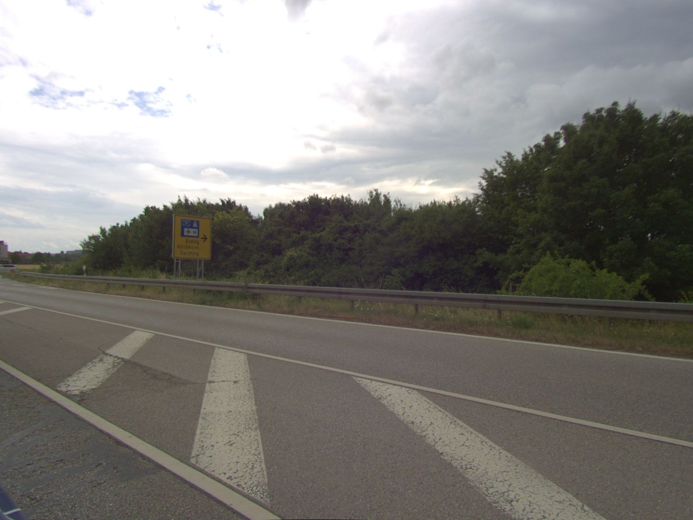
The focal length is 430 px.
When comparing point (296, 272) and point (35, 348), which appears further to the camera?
point (296, 272)

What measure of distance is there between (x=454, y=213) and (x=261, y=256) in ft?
44.4

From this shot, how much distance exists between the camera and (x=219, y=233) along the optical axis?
105ft

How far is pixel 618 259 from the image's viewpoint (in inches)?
621

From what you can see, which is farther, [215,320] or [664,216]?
[664,216]

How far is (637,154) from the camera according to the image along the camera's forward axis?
17.3 m

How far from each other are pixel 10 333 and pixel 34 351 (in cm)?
265

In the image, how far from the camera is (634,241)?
15.4 meters

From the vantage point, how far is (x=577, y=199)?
55.0 ft

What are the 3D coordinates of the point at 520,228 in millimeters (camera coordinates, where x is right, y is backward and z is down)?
(8118, -20832, -1439)

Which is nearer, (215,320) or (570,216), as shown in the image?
(215,320)

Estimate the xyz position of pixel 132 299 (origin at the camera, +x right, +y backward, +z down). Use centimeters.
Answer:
(-887, -1739, 160)

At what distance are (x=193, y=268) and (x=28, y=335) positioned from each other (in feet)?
73.9

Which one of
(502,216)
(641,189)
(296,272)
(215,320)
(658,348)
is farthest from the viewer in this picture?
(296,272)

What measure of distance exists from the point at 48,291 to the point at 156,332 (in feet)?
60.1

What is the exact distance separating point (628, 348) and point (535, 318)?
1.90 meters

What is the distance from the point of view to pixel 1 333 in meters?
8.95

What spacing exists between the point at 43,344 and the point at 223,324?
366 cm

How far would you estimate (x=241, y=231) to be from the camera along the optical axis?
105 feet

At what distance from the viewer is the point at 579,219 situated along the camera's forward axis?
17.9 meters

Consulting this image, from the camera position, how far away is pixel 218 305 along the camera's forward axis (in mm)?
14244

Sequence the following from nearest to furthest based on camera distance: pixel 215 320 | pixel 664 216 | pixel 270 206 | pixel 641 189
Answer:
pixel 215 320, pixel 664 216, pixel 641 189, pixel 270 206

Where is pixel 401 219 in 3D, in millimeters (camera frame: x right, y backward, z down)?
(3082, -24619, -2218)
